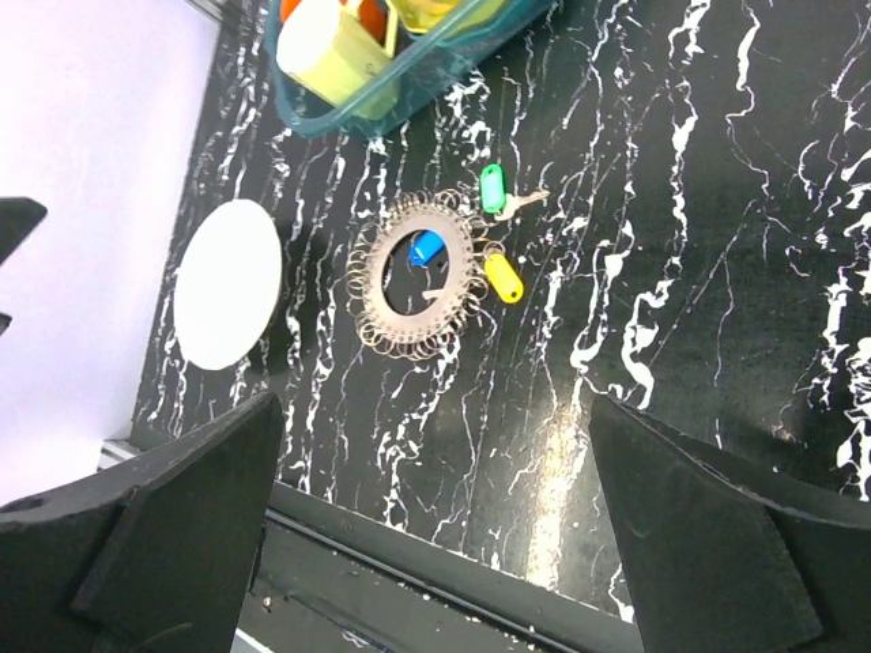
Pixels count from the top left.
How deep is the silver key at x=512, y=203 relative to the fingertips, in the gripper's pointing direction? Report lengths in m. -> Approximately 0.312 metres
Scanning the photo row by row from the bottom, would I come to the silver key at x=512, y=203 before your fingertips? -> No
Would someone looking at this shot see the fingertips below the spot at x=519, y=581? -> No
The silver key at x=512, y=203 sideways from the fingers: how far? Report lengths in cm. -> Right 6.7 centimetres
